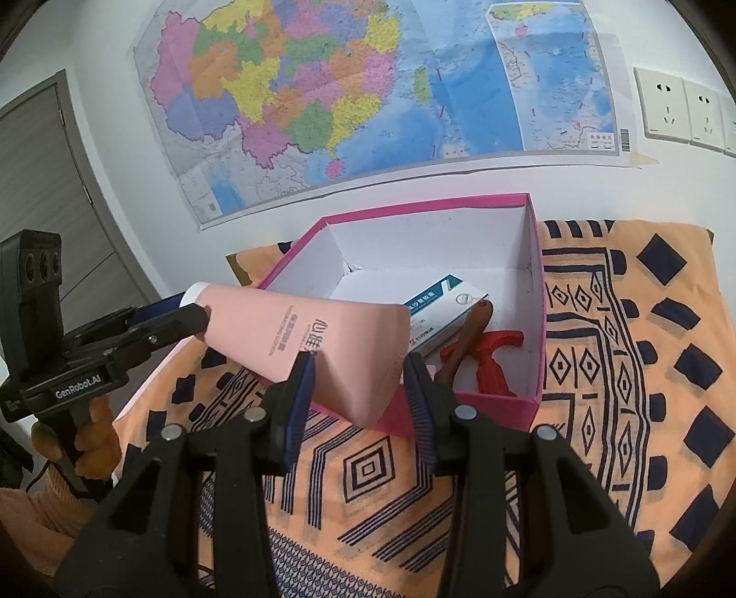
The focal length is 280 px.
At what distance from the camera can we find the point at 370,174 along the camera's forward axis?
38.9cm

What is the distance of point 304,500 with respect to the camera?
0.197 meters

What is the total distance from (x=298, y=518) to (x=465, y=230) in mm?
358

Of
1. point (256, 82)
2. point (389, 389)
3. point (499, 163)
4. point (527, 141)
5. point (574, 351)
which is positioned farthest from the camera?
point (256, 82)

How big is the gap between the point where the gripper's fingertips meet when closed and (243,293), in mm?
88

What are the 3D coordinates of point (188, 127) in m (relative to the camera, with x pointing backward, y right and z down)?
(-0.481, -0.382, -0.365)

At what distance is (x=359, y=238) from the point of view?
0.411m

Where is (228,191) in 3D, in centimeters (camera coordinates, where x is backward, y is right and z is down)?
(-55.2, -28.2, -21.5)

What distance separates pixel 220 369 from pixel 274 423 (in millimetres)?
378

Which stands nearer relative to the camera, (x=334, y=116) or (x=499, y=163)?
(x=499, y=163)

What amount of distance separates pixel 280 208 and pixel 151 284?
3.695 ft

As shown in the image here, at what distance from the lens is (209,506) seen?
0.661 feet

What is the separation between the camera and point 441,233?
1.130 ft

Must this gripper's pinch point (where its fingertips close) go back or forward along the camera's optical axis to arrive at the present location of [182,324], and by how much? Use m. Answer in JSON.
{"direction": "forward", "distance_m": 0.020}

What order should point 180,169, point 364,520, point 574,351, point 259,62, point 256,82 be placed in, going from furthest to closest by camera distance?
point 180,169, point 256,82, point 259,62, point 574,351, point 364,520

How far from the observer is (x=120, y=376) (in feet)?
0.330

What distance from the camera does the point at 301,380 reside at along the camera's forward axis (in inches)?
3.76

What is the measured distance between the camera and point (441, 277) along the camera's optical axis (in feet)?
1.211

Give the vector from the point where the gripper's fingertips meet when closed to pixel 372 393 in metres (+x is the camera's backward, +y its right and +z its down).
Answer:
(0.010, 0.006, 0.010)

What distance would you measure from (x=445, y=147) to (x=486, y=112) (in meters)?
0.074

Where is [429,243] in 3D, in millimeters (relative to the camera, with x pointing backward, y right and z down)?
(-363, 96, -60)

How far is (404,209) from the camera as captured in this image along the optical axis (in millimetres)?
345

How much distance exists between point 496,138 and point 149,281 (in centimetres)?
151.9

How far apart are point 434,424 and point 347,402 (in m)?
0.055

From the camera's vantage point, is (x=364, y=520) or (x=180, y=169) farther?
(x=180, y=169)

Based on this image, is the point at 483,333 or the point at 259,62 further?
the point at 259,62

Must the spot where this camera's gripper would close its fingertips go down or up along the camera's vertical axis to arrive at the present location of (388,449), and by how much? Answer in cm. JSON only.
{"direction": "down", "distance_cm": 10.6}
